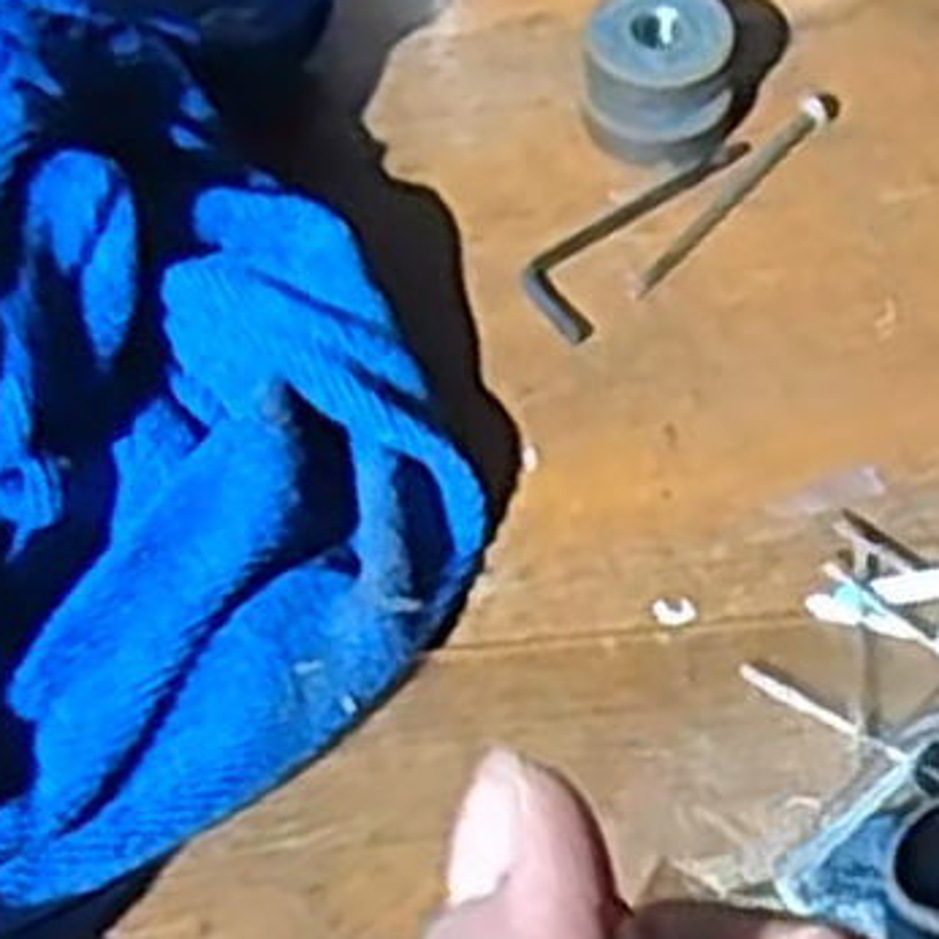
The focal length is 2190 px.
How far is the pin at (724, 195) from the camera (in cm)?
42.3
